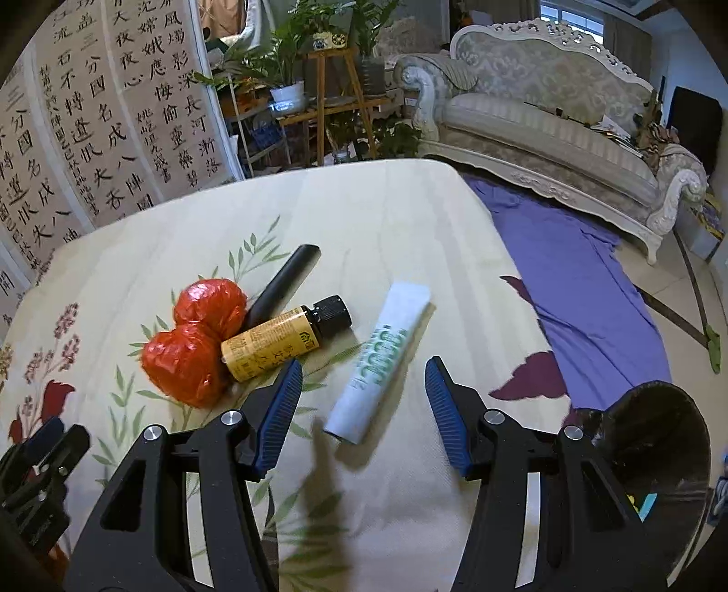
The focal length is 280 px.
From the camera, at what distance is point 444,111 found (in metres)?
1.238

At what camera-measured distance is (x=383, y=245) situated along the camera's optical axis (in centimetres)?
19.9

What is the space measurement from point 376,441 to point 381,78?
1.440 m

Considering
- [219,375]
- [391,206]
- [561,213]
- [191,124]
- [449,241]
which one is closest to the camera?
[219,375]

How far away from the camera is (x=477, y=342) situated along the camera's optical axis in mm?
143

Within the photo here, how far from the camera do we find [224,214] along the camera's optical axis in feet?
0.837

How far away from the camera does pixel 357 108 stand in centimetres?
107.6

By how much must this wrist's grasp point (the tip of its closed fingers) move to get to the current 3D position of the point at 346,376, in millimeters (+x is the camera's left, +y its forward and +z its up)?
(11, 10, -5)

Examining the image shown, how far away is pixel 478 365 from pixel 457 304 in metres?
0.040

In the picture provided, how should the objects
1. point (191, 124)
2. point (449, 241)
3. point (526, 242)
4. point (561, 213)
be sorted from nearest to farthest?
point (449, 241)
point (191, 124)
point (526, 242)
point (561, 213)

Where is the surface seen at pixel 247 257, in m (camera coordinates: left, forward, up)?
(0.092, 0.206, 0.029)

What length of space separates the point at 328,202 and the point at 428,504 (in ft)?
0.777

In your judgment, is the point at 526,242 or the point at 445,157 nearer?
the point at 526,242

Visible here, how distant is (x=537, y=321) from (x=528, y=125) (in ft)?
4.567

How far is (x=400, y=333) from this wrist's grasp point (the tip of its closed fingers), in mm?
26

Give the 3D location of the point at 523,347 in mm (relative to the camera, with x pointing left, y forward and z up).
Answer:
(-88, 137, -29)

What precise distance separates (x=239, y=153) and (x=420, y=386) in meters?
1.353

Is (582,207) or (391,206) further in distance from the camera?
(582,207)

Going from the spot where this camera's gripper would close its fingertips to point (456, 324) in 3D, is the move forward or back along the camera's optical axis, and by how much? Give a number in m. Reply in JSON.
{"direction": "forward", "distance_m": 0.022}

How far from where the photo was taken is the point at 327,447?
116mm

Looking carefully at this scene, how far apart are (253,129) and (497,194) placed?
1.323 m

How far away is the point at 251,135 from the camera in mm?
1185

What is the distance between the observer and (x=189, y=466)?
0.057m

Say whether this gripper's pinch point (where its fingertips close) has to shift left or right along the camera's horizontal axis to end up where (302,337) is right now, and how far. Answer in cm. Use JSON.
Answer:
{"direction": "left", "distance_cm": 3.2}

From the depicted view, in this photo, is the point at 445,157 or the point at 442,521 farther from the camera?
the point at 445,157

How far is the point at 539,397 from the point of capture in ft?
0.385

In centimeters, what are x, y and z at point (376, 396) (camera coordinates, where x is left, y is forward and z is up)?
(-0.5, 11.9, -4.6)
